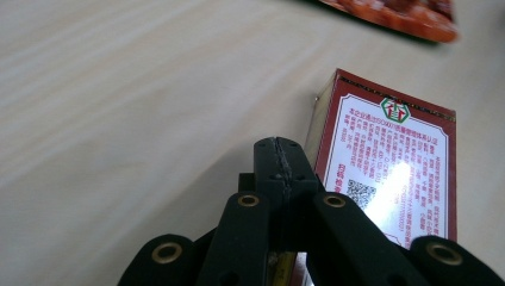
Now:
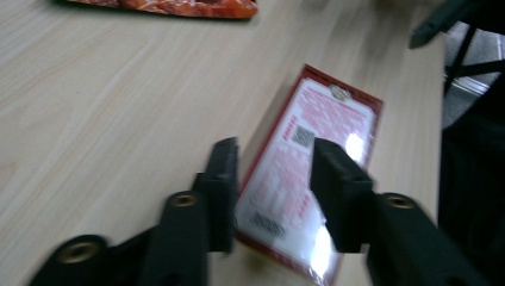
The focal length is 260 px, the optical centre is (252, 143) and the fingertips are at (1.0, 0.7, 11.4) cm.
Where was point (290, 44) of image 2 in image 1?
[485, 94]
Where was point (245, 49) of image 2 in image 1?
[429, 85]
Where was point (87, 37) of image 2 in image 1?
[246, 18]
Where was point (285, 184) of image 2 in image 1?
out of view
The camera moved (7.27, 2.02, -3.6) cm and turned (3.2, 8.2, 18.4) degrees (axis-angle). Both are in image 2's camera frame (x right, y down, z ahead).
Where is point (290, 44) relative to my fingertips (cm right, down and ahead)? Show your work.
Same point in image 1: (485, 94)
Lens distortion: small
With the camera's turn undone = (485, 94) rotated by (-3.2, -8.2, -18.4) degrees = (402, 56)
Shift in x = 402 − 290 = 112 px
Pixels from centre = 402 − 252 = 150 px
Depth = (focal length × move right − pixels from centre × move ahead) ÷ shift = (260 × 7.27 − 150 × (-3.6)) ÷ 112 = (1890.2 − (-540)) ÷ 112 = 2430.2 ÷ 112 = 21.7 cm
Right of the camera = (x − centre x) × depth ÷ focal length = (290 − 252) × 21.7 ÷ 260 = 3.2 cm
Down from the camera = (y − centre y) × depth ÷ focal length = (44 − 143) × 21.7 ÷ 260 = -8.3 cm
From the fingertips = (right, down, depth) − fingertips = (3.2, -8.3, 21.7) − (1.0, 0.7, 11.4) = (2.2, -9.0, 10.3) cm
Would the fingertips close on that exact spot? no
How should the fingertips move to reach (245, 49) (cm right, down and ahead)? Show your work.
Same point in image 1: (429, 85)
Lens distortion: small
With the camera's turn undone = (429, 85) rotated by (-3.2, -8.2, -18.4) degrees = (356, 61)
Shift in x = 356 − 245 = 111 px
Pixels from centre = 356 − 252 = 104 px
Depth = (focal length × move right − pixels from centre × move ahead) ÷ shift = (260 × 7.27 − 104 × (-3.6)) ÷ 111 = (1890.2 − (-374.4)) ÷ 111 = 2264.6 ÷ 111 = 20.4 cm
Right of the camera = (x − centre x) × depth ÷ focal length = (245 − 252) × 20.4 ÷ 260 = -0.5 cm
Down from the camera = (y − centre y) × depth ÷ focal length = (49 − 143) × 20.4 ÷ 260 = -7.4 cm
From the fingertips = (right, down, depth) − fingertips = (-0.5, -7.4, 20.4) − (1.0, 0.7, 11.4) = (-1.5, -8.1, 9.0) cm
Would the fingertips close on that exact spot? no
